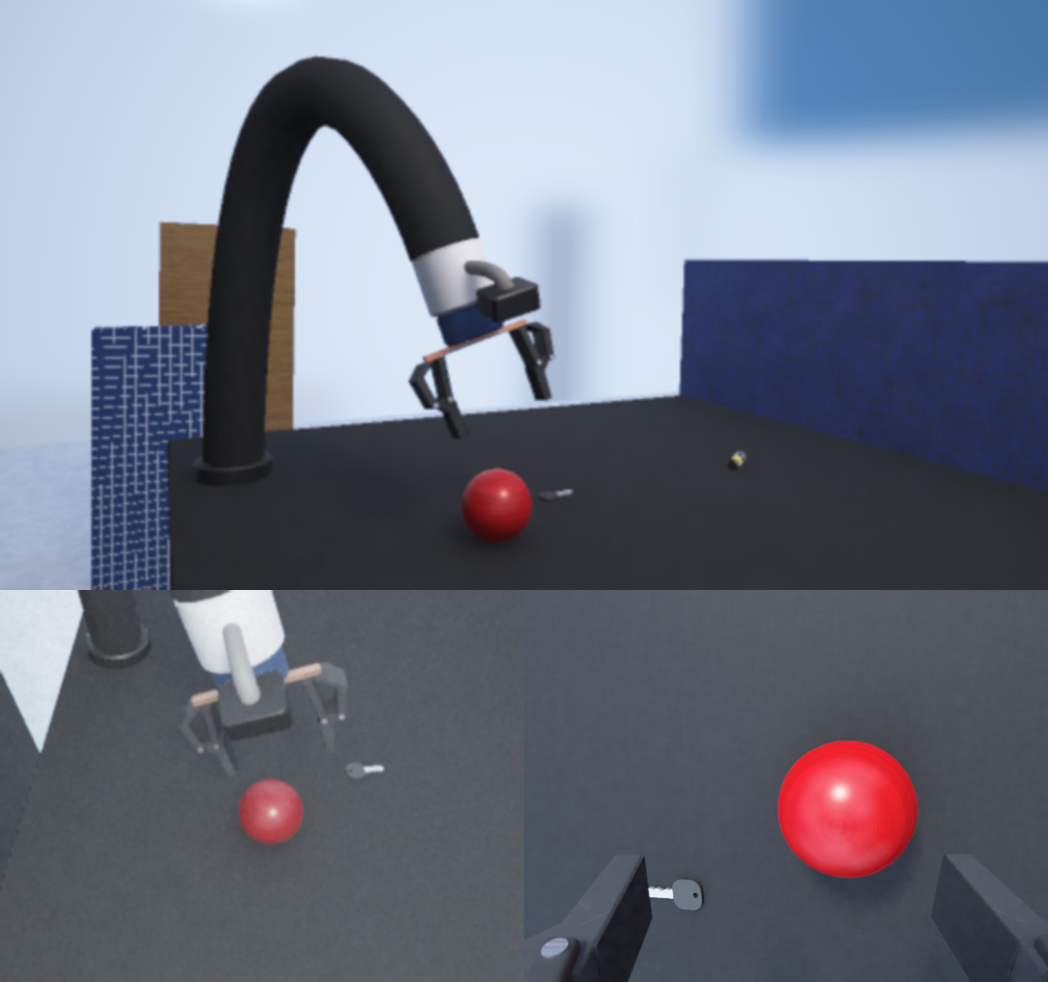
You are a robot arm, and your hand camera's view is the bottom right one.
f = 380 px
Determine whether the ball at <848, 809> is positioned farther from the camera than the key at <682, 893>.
nope
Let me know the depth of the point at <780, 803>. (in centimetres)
18.3
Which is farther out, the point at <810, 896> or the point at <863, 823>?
point at <810, 896>
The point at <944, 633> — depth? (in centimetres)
19.6
